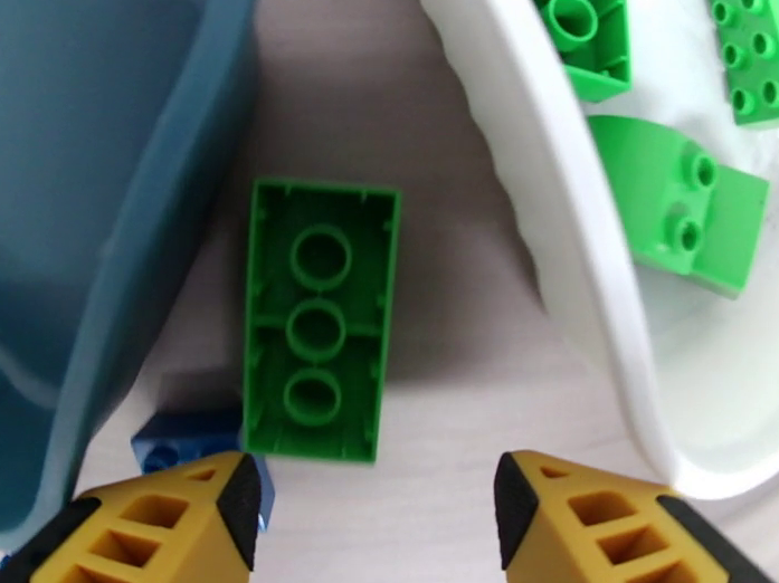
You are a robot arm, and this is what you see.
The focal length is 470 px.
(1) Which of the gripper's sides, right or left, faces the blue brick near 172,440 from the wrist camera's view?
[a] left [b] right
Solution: a
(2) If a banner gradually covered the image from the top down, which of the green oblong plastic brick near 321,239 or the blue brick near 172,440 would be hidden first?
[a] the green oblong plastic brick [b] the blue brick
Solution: a
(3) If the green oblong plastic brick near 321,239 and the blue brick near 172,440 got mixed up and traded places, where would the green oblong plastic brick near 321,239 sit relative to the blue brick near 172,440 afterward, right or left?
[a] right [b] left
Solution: b
